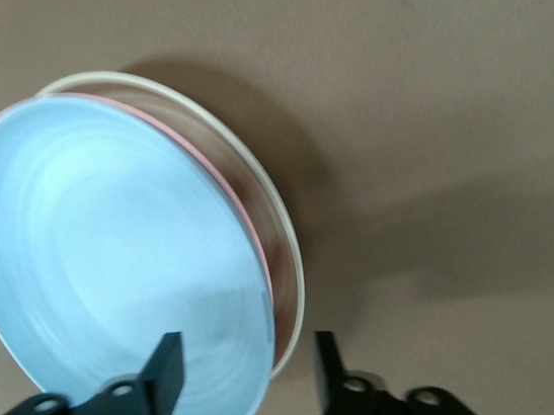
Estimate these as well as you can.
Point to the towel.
I can't see the towel here.
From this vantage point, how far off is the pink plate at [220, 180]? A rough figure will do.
Roughly 7 inches
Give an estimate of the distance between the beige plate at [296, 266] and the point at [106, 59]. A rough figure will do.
Roughly 6 inches
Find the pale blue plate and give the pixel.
[99, 266]
